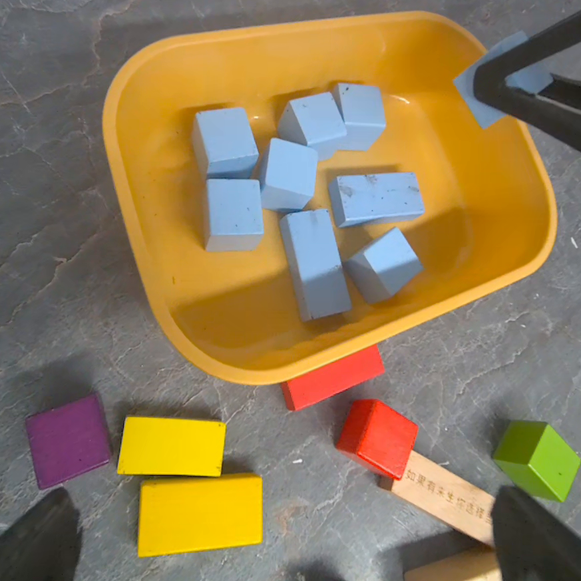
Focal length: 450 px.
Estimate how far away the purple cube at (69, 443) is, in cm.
18.4
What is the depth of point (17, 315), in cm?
22.7
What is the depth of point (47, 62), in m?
0.266
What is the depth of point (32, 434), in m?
0.191
